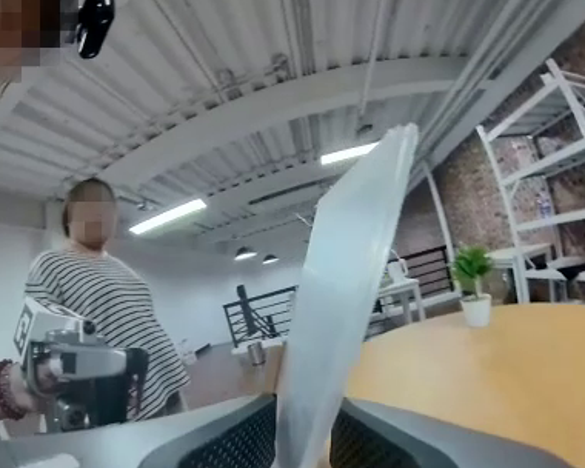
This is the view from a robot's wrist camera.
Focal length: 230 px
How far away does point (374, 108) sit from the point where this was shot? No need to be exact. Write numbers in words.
three hundred four centimetres
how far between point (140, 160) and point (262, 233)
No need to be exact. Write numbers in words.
two hundred ninety-five centimetres
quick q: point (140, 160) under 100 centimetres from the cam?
nope
